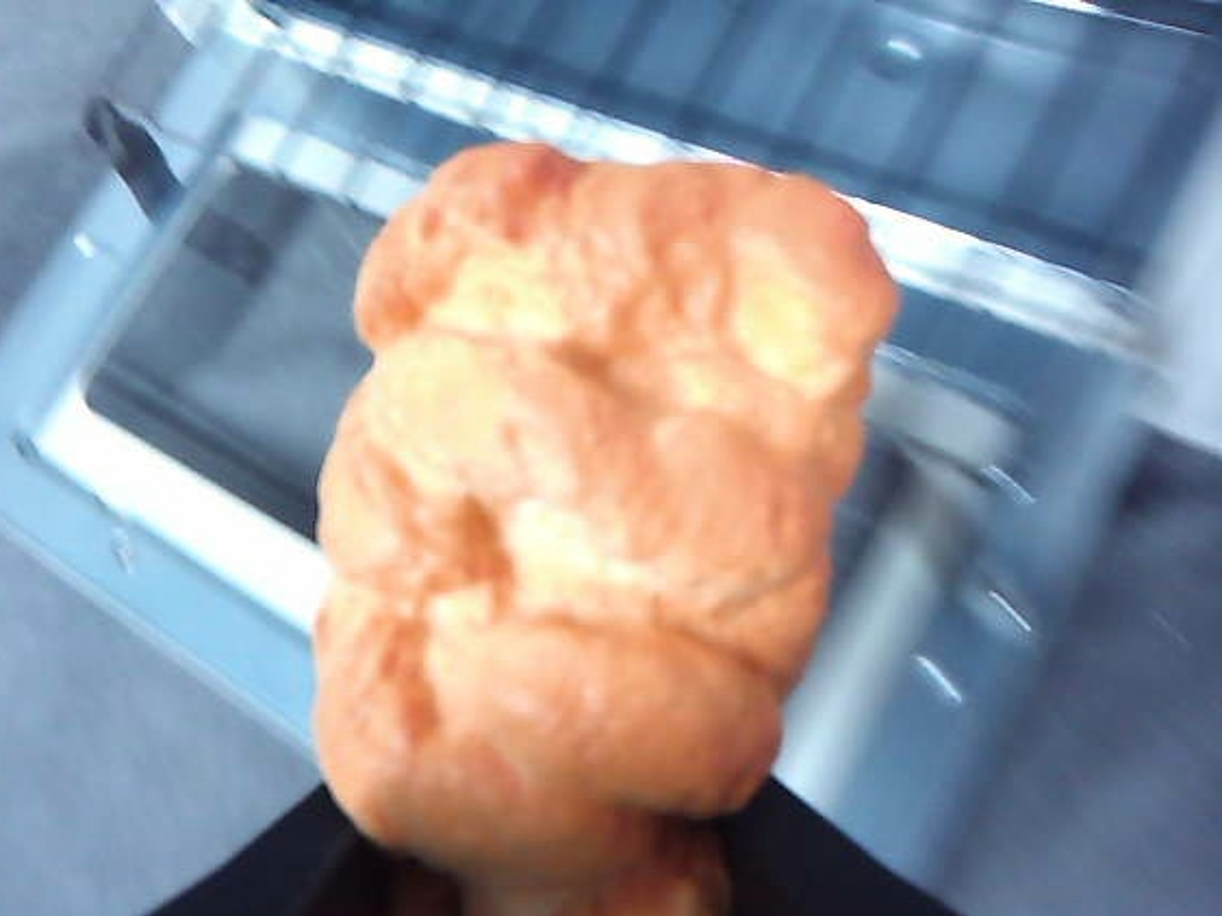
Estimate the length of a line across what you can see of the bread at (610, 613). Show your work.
Actual size: about 4.5 cm
Edges: (325, 559), (811, 651)
Apparent size = sqrt((811 - 325)^2 + (651 - 559)^2) = 495 px
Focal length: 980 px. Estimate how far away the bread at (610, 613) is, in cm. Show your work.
Distance = focal length * actual size / apparent size = 980 * 4.5 / 495 = 8.9 cm
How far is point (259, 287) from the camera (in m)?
0.335
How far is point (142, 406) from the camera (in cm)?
31.5
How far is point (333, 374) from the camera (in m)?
0.317
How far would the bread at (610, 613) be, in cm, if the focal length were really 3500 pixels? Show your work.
Distance = focal length * actual size / apparent size = 3500 * 4.5 / 495 = 31.8 cm
